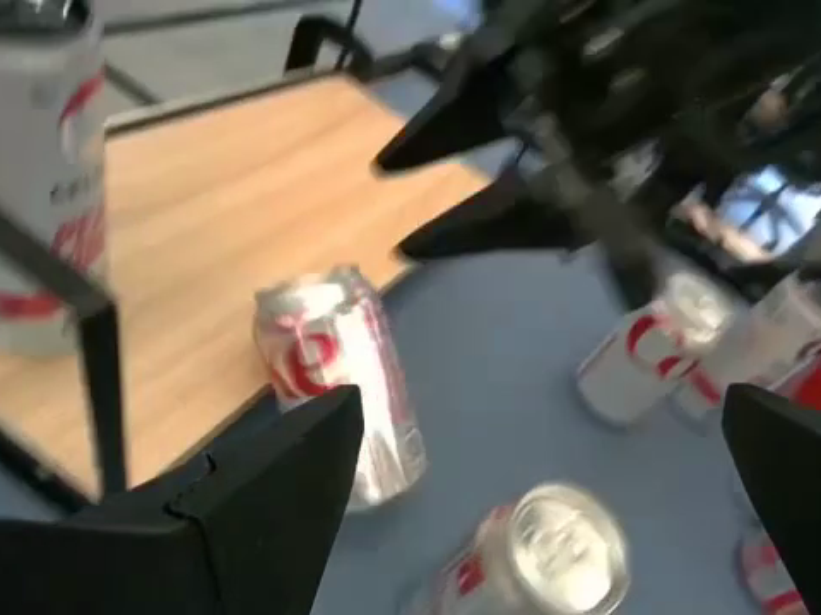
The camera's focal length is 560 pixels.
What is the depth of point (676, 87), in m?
0.22
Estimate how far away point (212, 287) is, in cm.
31.4
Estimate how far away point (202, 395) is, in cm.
26.8
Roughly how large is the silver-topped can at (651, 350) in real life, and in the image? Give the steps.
True size ≈ 13.7 cm
Opposite edges: (593, 410), (715, 287)
Apparent size = √((715 − 593)² + (410 − 287)²) = 173 px
